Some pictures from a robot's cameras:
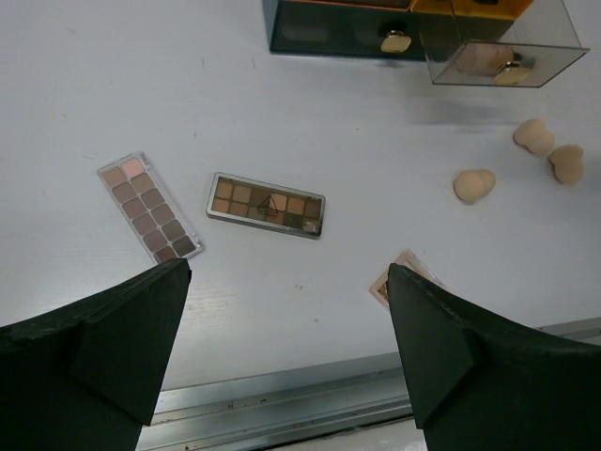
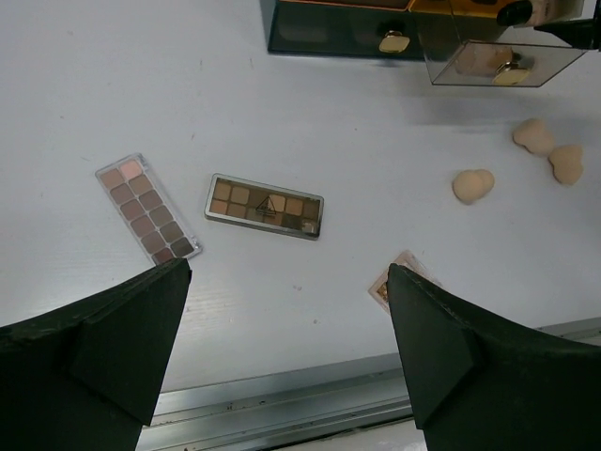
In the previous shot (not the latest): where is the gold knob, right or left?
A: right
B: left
A
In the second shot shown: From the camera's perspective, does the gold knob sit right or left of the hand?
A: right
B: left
A
